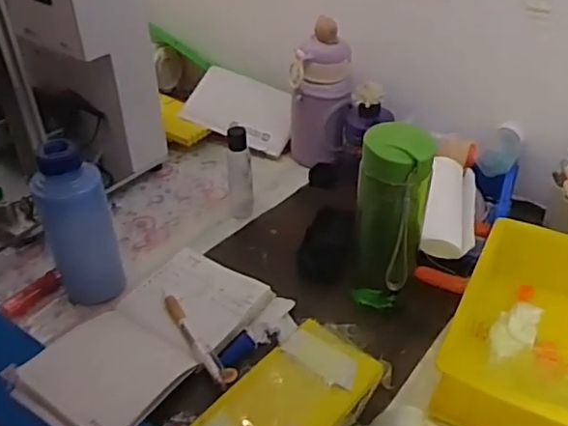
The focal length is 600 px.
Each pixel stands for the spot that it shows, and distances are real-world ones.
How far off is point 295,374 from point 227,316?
18.0 centimetres

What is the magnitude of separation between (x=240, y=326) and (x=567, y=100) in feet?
1.576

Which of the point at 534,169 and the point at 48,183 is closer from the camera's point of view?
the point at 48,183

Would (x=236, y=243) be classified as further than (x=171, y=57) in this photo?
No

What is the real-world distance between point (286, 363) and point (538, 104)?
1.592 ft

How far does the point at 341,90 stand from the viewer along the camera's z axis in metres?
0.838

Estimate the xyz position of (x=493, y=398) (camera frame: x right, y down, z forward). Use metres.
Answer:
(0.183, 0.162, 0.514)

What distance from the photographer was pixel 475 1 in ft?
2.438

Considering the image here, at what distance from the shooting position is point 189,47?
103.5 centimetres

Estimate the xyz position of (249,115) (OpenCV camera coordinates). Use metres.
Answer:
(-0.052, -0.150, 0.939)

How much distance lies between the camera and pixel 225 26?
937 millimetres

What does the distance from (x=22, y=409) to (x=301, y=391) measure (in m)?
0.298

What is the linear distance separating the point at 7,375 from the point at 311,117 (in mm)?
496

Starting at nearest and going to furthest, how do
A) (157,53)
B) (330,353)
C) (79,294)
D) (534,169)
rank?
(330,353) < (79,294) < (534,169) < (157,53)

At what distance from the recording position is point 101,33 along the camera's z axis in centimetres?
73.7

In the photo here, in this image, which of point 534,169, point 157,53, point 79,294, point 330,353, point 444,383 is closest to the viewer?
point 330,353

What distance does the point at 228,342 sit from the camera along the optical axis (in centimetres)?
61.7

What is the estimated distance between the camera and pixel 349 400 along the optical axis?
1.504ft

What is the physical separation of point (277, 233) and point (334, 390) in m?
0.348

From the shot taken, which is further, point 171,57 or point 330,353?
point 171,57

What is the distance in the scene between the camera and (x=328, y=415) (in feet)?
1.467

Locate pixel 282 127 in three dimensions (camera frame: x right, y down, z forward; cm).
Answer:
(-0.2, -13.1, 93.5)

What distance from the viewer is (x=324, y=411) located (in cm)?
44.7
